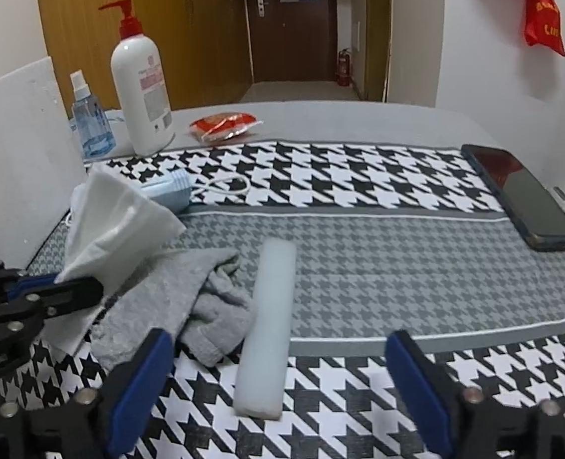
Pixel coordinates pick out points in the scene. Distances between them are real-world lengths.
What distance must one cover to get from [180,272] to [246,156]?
0.178m

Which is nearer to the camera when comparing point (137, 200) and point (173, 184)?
point (137, 200)

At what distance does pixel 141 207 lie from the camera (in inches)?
5.46

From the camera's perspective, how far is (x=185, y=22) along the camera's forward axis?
4.938ft

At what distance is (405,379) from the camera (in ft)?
0.280

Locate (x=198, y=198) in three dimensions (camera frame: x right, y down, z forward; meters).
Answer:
(-0.072, -0.027, 0.255)

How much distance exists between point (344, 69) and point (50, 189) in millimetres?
3558

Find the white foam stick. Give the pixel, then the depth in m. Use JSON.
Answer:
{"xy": [268, 329], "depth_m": 0.144}

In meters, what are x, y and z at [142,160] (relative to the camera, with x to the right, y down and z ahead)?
(-0.165, -0.083, 0.330)

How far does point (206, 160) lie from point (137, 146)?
3.83 inches

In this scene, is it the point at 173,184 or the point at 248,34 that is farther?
the point at 248,34

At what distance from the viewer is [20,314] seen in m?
0.101

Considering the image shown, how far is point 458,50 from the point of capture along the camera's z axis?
0.903 metres

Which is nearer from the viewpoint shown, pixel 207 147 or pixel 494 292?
pixel 494 292

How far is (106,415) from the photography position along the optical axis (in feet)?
0.188

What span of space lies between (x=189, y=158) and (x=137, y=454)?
28.3cm

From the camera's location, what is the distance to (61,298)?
0.132m

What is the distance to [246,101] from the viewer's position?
2.931m
